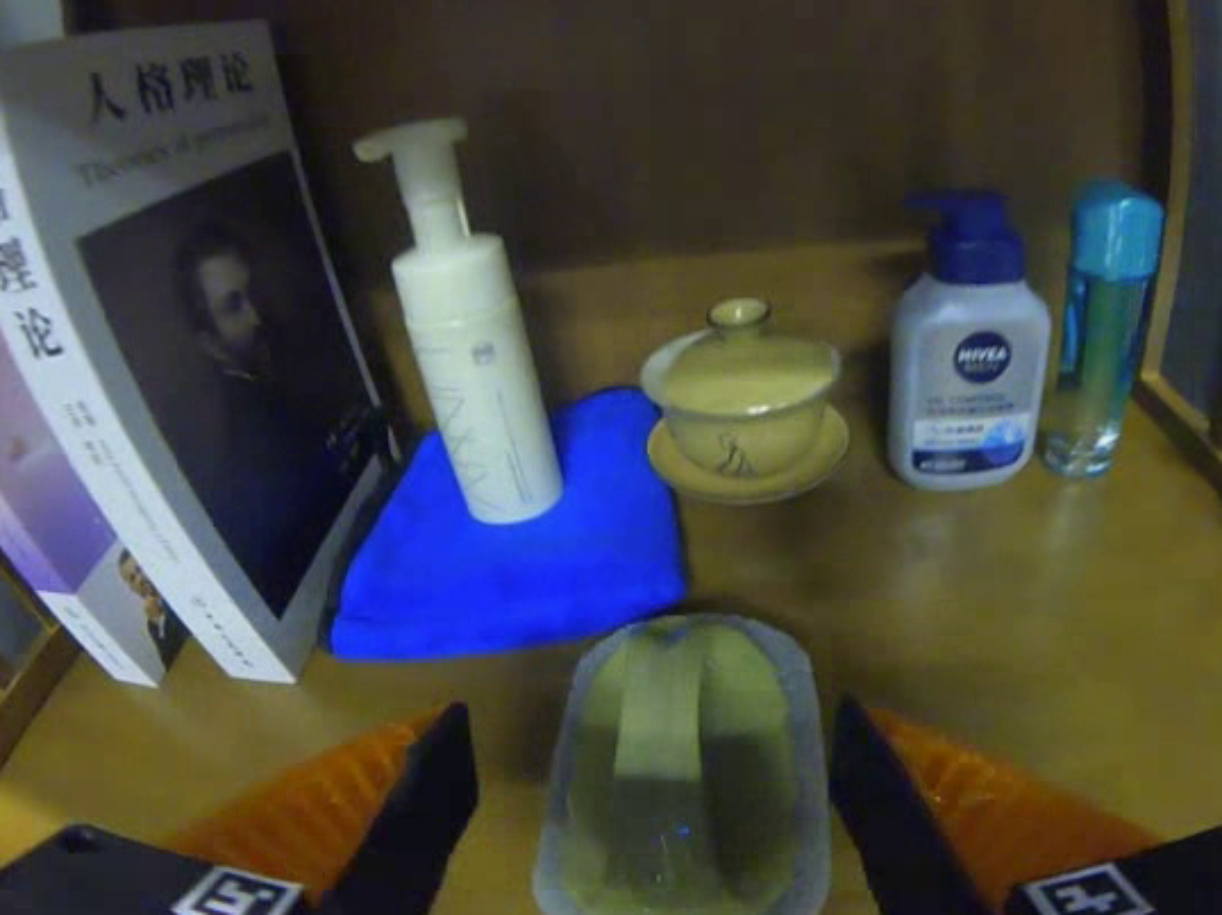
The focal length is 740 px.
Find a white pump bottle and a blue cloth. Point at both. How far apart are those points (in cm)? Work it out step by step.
White pump bottle: pixel (453, 271), depth: about 24.5 cm
Blue cloth: pixel (462, 589), depth: about 25.2 cm
Offset across the image: about 12.8 cm
Depth offset = 25.2 - 24.5 = 0.7 cm
Total distance = sqrt(offset across the image^2 + depth offset^2) = sqrt(12.8^2 + 0.7^2) = 12.8 cm
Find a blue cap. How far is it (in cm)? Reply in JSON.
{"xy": [1118, 214], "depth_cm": 21.8}
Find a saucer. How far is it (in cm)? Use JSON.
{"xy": [696, 482], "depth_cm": 30.2}
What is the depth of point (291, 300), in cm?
27.9
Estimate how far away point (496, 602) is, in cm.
25.0
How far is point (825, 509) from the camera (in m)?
0.301
